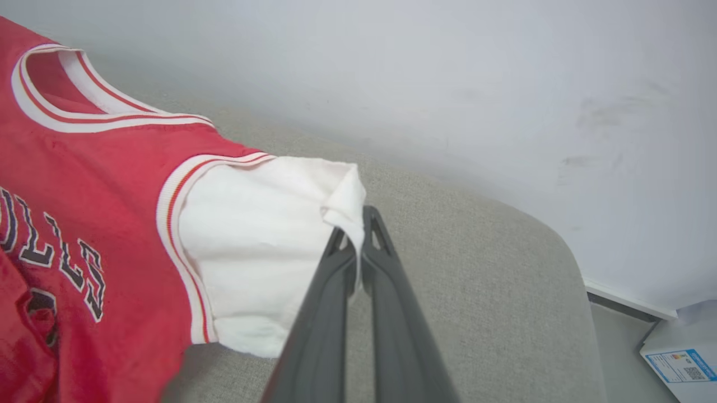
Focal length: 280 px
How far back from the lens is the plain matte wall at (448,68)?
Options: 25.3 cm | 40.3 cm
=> 40.3 cm
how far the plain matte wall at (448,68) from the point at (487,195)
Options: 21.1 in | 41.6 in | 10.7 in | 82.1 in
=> 10.7 in
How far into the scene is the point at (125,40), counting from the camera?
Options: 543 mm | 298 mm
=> 543 mm
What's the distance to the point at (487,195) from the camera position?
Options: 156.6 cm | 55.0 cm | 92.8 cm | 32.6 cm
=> 55.0 cm
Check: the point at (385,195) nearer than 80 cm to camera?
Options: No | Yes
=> Yes
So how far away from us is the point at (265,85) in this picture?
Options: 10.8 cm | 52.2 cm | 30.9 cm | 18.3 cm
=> 52.2 cm
